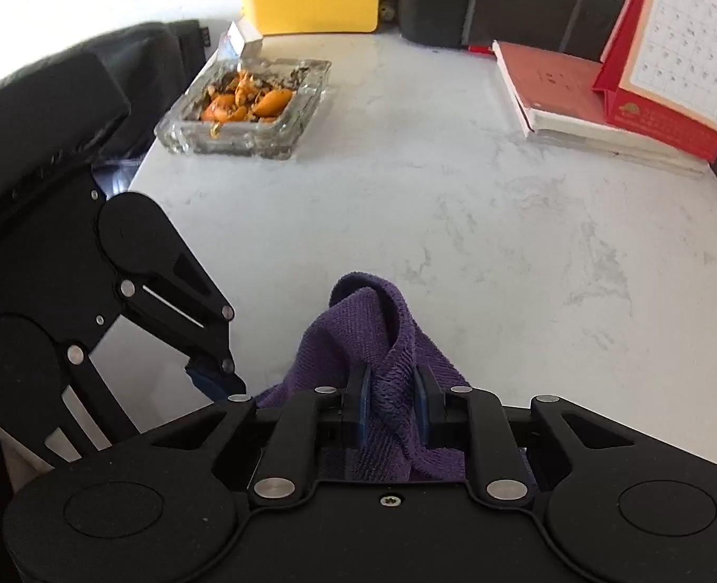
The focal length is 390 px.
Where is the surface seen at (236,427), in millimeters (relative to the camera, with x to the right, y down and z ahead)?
(-27, 29, 78)

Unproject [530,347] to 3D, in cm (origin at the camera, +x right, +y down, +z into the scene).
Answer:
(11.1, 3.7, 23.7)

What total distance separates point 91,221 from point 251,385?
5.19 inches

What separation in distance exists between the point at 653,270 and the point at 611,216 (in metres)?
0.063

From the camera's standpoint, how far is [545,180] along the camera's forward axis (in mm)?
317

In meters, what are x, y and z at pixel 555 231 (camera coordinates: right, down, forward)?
(0.158, -0.048, 0.287)

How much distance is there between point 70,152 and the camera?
101 millimetres

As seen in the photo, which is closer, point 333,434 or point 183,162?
point 333,434

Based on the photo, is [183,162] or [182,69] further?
[182,69]

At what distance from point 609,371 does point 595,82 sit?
0.341 metres

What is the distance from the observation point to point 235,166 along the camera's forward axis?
1.061 ft

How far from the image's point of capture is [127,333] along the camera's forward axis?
243mm

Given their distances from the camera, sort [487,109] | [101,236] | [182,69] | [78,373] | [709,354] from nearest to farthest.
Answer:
[78,373], [101,236], [709,354], [487,109], [182,69]

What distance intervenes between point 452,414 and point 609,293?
232mm

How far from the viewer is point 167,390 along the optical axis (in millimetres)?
224

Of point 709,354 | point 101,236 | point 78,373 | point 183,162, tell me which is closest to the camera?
point 78,373

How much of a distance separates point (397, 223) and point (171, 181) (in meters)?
0.206

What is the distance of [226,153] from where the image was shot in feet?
1.071

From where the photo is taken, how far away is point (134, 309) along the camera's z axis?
151 mm

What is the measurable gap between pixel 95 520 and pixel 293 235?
255 millimetres

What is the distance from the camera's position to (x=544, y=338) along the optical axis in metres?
0.240

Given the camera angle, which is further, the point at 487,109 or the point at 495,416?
the point at 487,109

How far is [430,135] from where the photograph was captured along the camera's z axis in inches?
13.61
